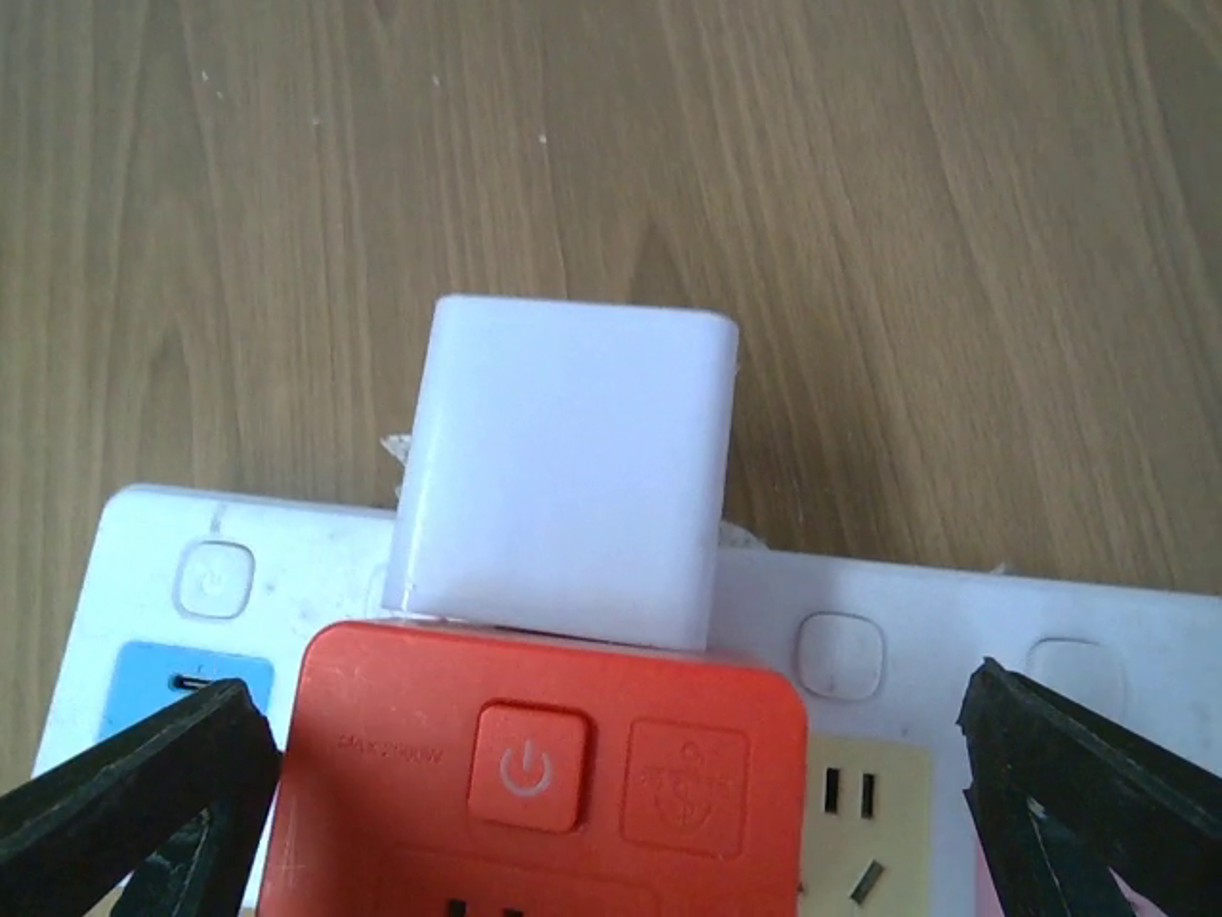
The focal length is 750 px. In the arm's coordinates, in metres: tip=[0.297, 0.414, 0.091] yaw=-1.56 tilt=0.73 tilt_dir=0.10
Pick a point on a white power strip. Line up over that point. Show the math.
White power strip: at (226, 577)
Going straight down, the gripper lands at: (617, 718)
Gap right in the image ≈ -0.084 m
Gap up in the image ≈ 0.024 m
Image right, in the arm's axes = (cos(yaw), sin(yaw)) = (cos(-1.56), sin(-1.56)) = (0.011, -1.000)
Image up, in the arm's axes = (-sin(yaw), cos(yaw)) = (1.000, 0.011)
Move = gap right × image right + gap up × image up = -0.084 × (0.011, -1.000) + 0.024 × (1.000, 0.011) = (0.023, 0.084) m
Goal = tip + move = (0.297, 0.414) + (0.023, 0.084) = (0.320, 0.498) m
Distance to move = √(0.023² + 0.084²) = 0.087 m
Lined up before the move (within 0.02 m)? 0.087 ≥ 0.02, so no
